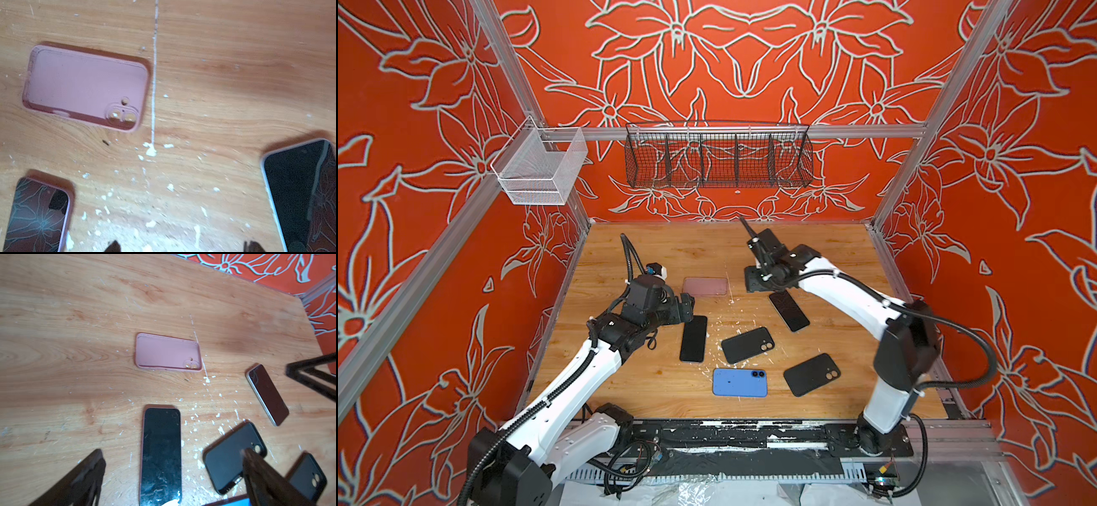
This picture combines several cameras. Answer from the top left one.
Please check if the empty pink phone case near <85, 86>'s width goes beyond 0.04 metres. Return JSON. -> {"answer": true}
